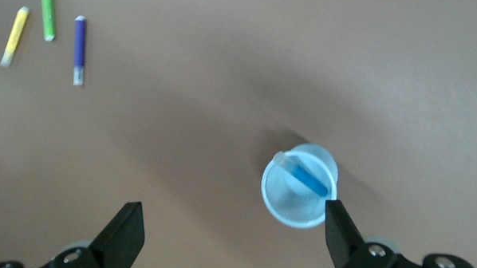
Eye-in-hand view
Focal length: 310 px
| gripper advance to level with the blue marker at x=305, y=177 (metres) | 0.226 |
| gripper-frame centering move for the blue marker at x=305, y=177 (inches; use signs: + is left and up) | (-3.1, -3.0) |
